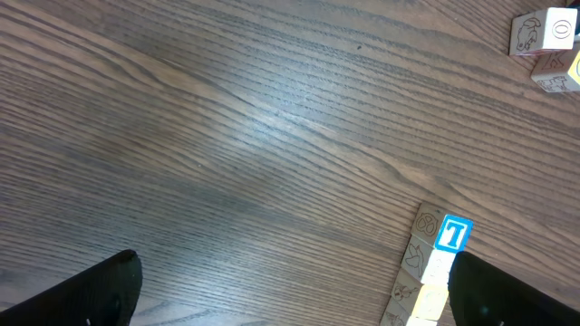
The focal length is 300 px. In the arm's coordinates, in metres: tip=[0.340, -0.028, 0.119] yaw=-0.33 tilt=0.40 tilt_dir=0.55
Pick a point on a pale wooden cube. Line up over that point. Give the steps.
Pale wooden cube: pixel (421, 299)
Going straight down, the gripper lands at: (244, 183)
Offset right in the image ≈ 0.140 m
Offset up in the image ≈ -0.097 m
Image right, in the arm's axes = (cos(yaw), sin(yaw)) = (cos(-0.33), sin(-0.33)) = (0.946, -0.324)
Image up, in the arm's axes = (-sin(yaw), cos(yaw)) = (0.324, 0.946)
Move = offset right · image right + offset up · image up = 0.140 · (0.946, -0.324) + (-0.097) · (0.324, 0.946) = (0.101, -0.137) m
New position = tip + move = (0.340, -0.028) + (0.101, -0.137) = (0.441, -0.165) m
Length of the move = √(0.101² + (-0.137)²) = 0.170 m
Lined up before the move (within 0.02 m)? 0.170 ≥ 0.02, so no
